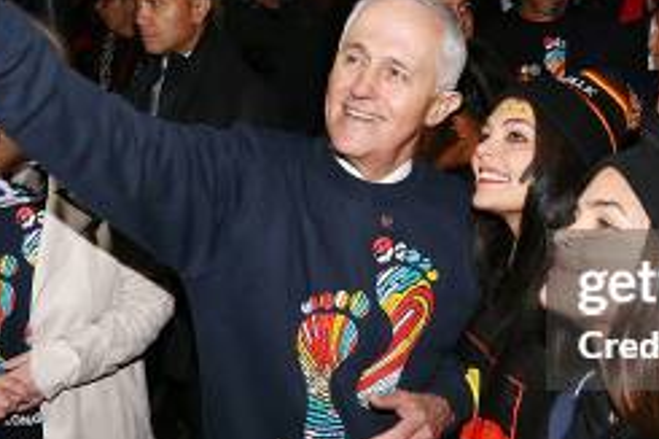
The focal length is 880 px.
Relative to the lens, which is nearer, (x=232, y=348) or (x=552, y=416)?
(x=552, y=416)

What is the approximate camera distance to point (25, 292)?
329cm

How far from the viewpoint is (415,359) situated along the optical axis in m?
2.80

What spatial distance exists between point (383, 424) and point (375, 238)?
567 mm

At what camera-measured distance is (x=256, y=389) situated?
8.95ft

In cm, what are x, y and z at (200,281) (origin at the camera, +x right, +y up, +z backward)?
(-38, -18, -268)

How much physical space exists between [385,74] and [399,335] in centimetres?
80

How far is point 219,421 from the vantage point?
282 centimetres

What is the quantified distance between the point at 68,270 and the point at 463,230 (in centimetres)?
142

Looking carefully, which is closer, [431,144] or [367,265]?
[367,265]

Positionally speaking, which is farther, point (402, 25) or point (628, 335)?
point (402, 25)

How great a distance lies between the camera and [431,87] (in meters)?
2.78

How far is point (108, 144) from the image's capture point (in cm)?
213

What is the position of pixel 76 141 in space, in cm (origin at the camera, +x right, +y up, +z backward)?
(-57, 18, -205)

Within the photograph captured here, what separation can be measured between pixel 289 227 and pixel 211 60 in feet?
9.39

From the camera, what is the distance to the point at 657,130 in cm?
420

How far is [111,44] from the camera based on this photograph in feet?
26.6

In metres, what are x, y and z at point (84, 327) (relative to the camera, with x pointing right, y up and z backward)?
(-0.86, -0.37, -3.27)

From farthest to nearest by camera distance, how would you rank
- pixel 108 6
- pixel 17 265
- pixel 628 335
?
pixel 108 6 → pixel 17 265 → pixel 628 335

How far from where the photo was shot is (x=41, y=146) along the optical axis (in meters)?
2.01

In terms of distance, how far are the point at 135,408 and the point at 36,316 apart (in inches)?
21.4

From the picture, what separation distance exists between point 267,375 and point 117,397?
97 centimetres

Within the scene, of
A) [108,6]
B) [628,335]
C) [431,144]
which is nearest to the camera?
[628,335]
